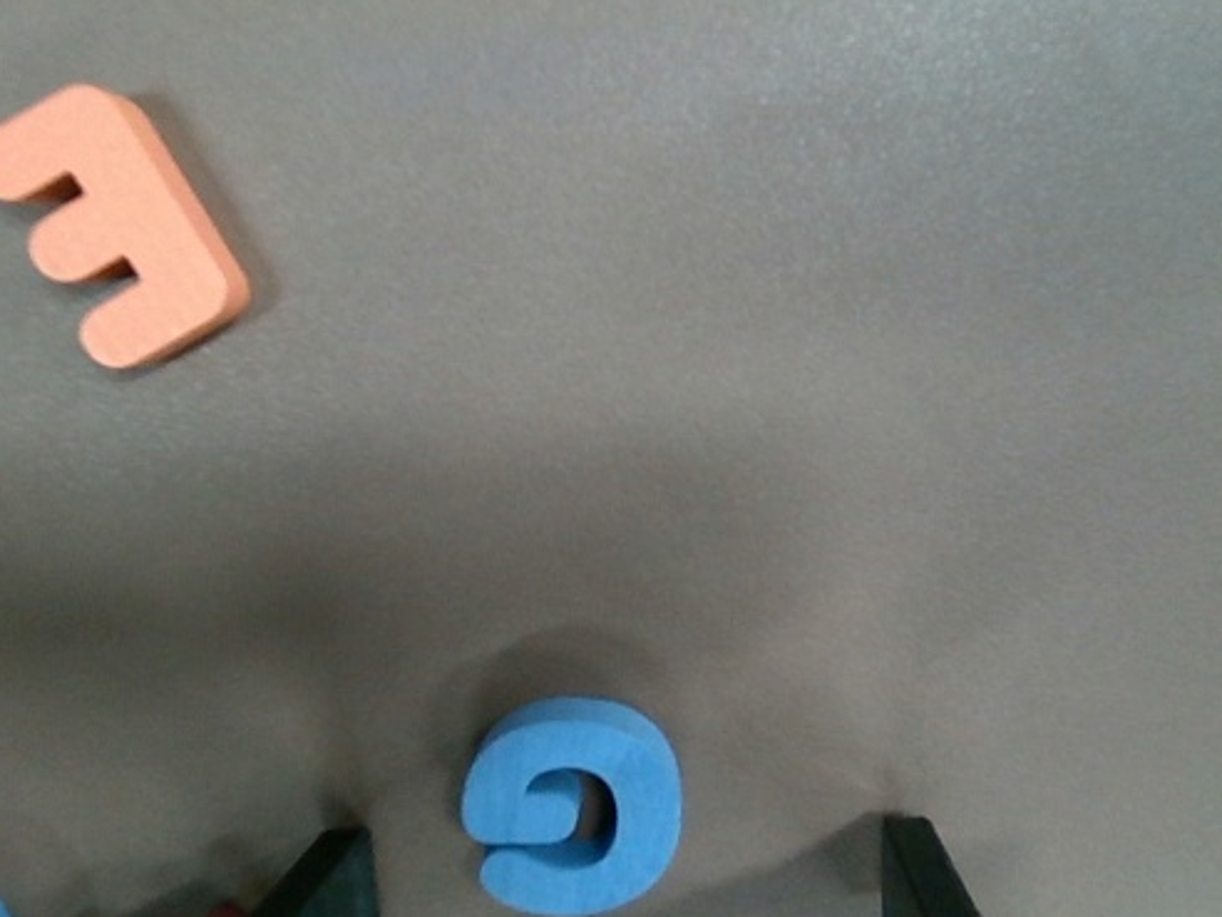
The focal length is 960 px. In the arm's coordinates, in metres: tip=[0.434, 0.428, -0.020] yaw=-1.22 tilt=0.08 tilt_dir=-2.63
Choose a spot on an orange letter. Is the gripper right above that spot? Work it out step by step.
Orange letter: pixel (135, 217)
Spot straight below the gripper: (628, 846)
Gap right in the picture ≈ -0.058 m
Gap up in the picture ≈ 0.101 m
Picture right, in the arm's axes = (cos(yaw), sin(yaw)) = (cos(-1.22), sin(-1.22)) = (0.344, -0.939)
Picture up, in the arm's axes = (-sin(yaw), cos(yaw)) = (0.939, 0.344)
Move = gap right · picture right + gap up · picture up = -0.058 · (0.344, -0.939) + 0.101 · (0.939, 0.344) = (0.075, 0.089) m
Target = tip + move = (0.434, 0.428) + (0.075, 0.089) = (0.509, 0.517) m
Distance to move = √(0.075² + 0.089²) = 0.116 m
Lined up (within 0.02 m)? 0.116 ≥ 0.02, so no
